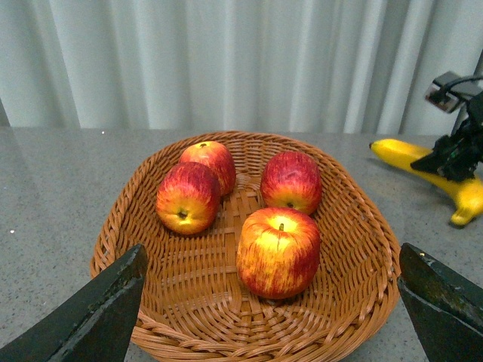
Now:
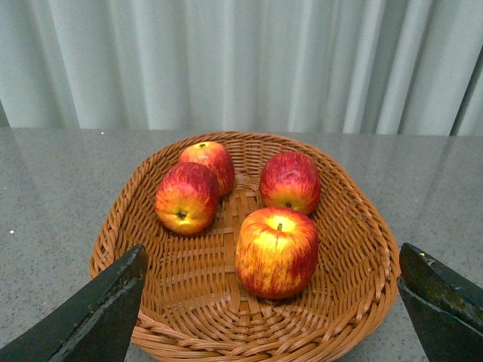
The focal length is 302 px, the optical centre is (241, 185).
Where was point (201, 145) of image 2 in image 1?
[202, 145]
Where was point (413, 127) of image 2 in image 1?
[415, 127]
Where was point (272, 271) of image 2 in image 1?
[274, 272]
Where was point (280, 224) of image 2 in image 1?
[282, 224]
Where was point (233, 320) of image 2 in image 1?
[234, 321]
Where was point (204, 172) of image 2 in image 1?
[205, 172]
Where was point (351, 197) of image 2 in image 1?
[352, 197]
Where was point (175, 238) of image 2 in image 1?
[176, 238]
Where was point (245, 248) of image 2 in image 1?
[247, 248]
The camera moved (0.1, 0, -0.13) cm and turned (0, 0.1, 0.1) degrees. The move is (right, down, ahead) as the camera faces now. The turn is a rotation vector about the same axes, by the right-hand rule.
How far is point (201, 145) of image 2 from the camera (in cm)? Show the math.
Same point in image 1: (202, 145)
Lens distortion: small
With the camera's turn undone = (202, 145) rotated by (0, -0.1, -0.1) degrees = (201, 145)
Disparity in x = 201 - 201 = 0 px, too small to triangulate
Depth ≈ 36.5 cm
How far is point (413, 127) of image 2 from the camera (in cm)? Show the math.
Same point in image 1: (415, 127)
Lens distortion: small
With the camera's turn undone = (415, 127) rotated by (0, -0.1, -0.1) degrees = (414, 127)
Disparity in x = 414 - 413 = 1 px, too small to triangulate
Depth ≈ 66.4 cm
